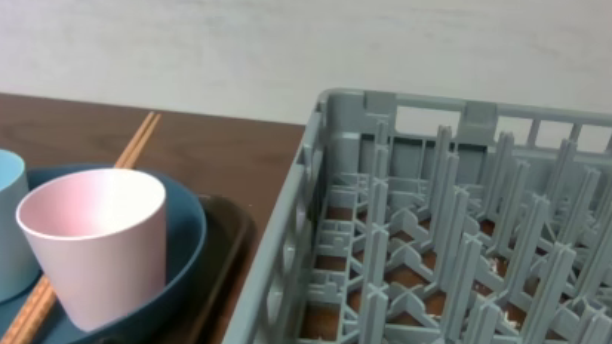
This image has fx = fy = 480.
The range from the camera to pixel [227, 196] is 46.5 cm.
The range from the camera to pixel [125, 98] is 64.7 cm.
The range from the camera to pixel [448, 18] is 52.2 cm.
The range from the camera to pixel [523, 39] is 51.5 cm.
